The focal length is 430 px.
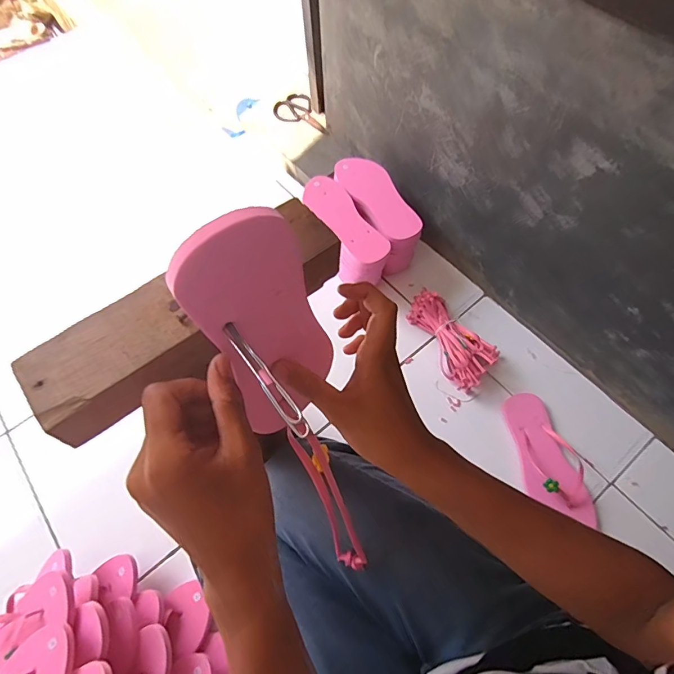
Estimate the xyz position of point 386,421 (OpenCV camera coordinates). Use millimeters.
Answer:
(37, 63, 324)

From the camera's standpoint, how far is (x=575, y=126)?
0.570 m

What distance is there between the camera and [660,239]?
22.14 inches

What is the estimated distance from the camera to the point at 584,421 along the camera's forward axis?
77.5cm

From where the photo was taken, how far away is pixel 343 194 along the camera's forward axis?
87.1cm

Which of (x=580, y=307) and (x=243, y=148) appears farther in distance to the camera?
(x=243, y=148)

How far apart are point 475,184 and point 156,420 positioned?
710mm

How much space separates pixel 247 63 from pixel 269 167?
27.41 inches

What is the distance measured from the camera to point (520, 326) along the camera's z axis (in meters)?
0.875

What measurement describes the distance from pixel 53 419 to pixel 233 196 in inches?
38.92

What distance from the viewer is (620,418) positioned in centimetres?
77.8

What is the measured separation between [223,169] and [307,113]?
0.869 ft

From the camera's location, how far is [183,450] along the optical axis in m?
0.238

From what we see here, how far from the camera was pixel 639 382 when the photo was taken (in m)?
0.722

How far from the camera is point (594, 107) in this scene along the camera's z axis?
1.758 feet

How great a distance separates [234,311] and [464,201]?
675 millimetres

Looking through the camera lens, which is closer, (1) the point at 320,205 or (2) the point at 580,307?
(2) the point at 580,307

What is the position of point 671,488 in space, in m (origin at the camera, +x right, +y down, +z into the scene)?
(0.556, 0.251, 0.718)

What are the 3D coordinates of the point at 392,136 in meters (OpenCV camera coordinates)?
(0.111, -0.402, 0.868)

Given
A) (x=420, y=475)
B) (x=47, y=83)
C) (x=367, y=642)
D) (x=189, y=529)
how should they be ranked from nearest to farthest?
(x=189, y=529)
(x=420, y=475)
(x=367, y=642)
(x=47, y=83)

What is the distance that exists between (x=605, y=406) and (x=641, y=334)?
178 mm

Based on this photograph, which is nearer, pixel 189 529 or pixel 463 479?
pixel 189 529

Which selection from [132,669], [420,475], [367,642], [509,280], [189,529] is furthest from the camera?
[509,280]
